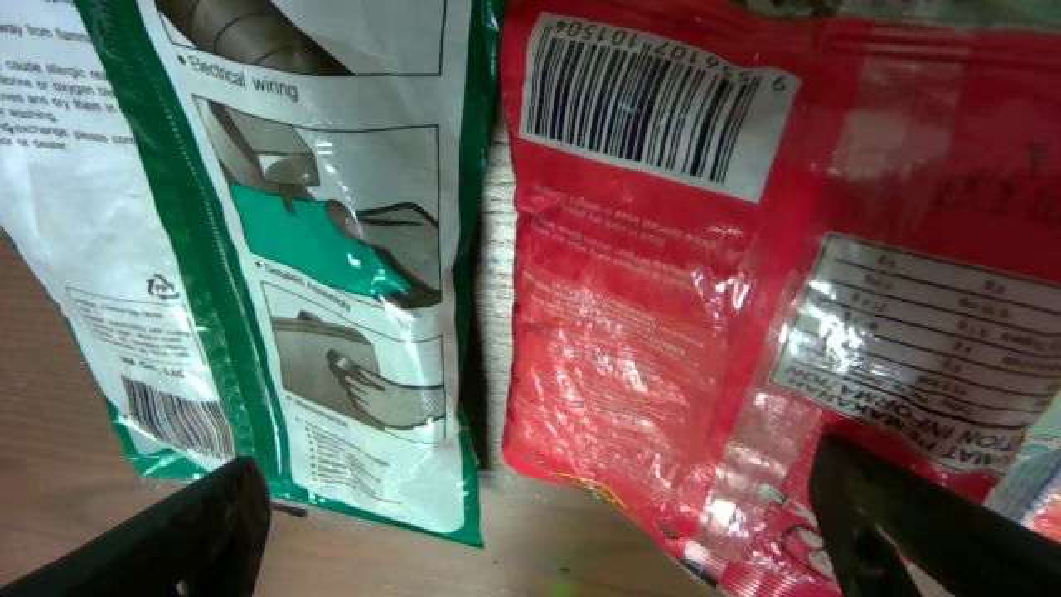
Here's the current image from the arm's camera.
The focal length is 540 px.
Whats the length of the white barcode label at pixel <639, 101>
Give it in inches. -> About 1.6 in.
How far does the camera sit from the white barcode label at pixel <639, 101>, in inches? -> Close to 3.3 in.
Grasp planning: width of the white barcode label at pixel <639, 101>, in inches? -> Something like 0.8 in.
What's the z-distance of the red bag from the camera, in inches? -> Roughly 3.1 in.
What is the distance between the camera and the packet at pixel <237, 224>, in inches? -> I'd estimate 4.5 in.
